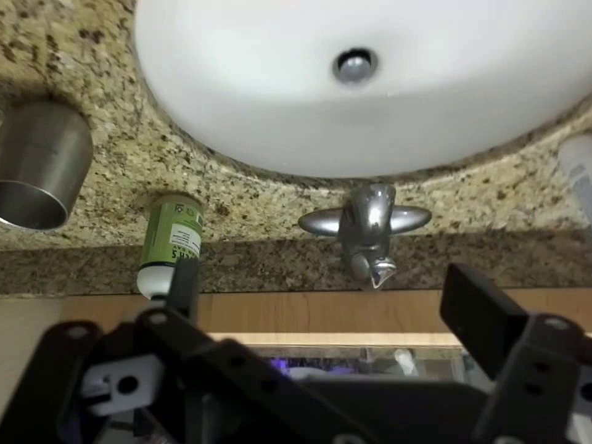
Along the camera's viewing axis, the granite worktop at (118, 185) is 56.2 centimeters out.
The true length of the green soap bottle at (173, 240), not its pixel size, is 12.6 centimeters.
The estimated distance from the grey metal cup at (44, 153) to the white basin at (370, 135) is 32.9 centimeters.
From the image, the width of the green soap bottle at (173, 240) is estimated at 6.7 centimeters.
